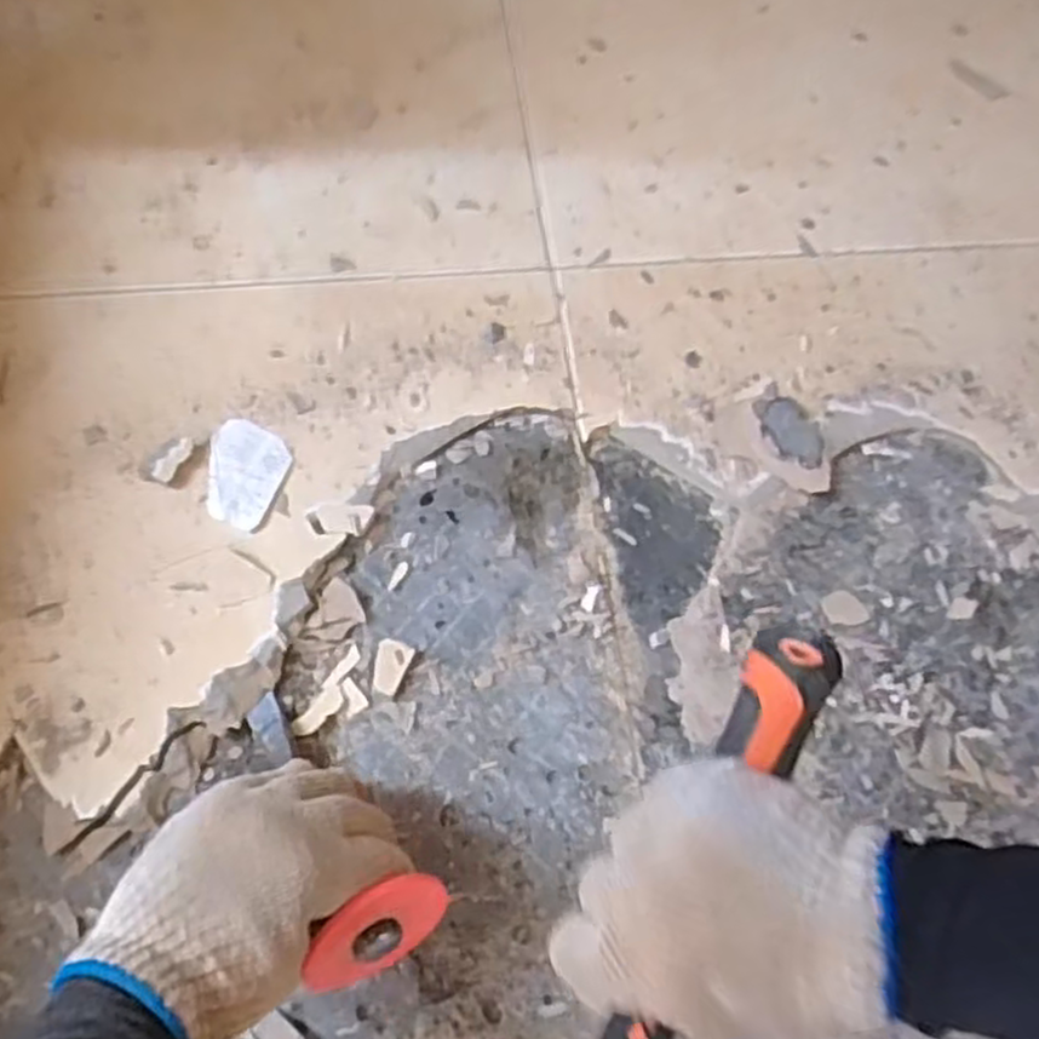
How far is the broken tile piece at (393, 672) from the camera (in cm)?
56.1
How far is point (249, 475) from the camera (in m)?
0.596
